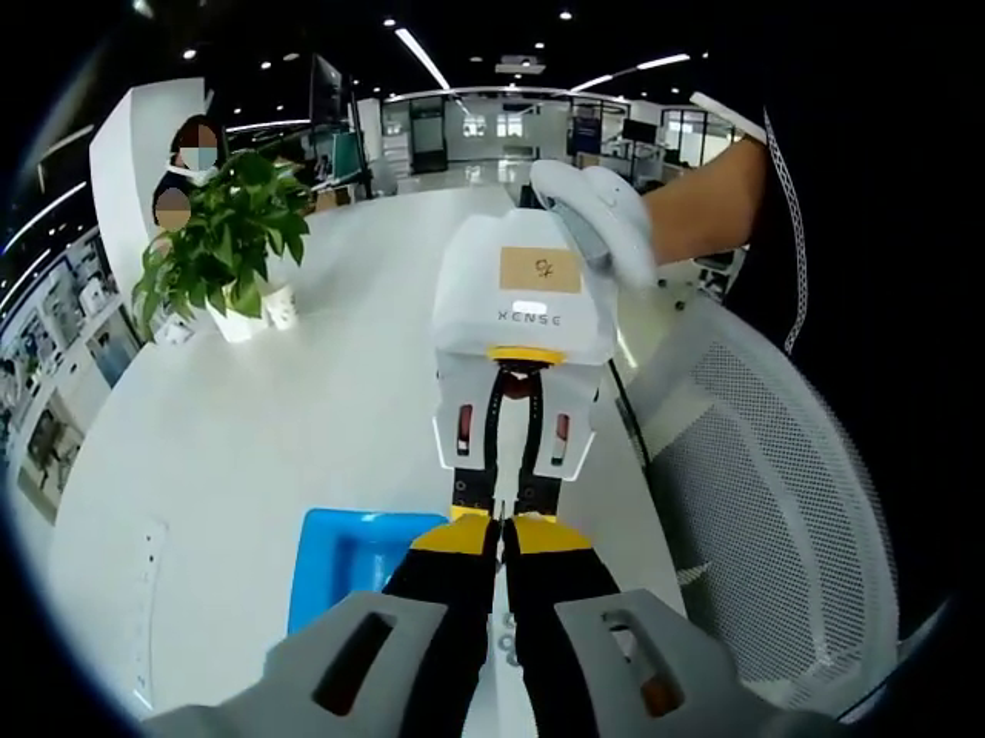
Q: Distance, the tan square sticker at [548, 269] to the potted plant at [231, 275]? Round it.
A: about 0.55 meters
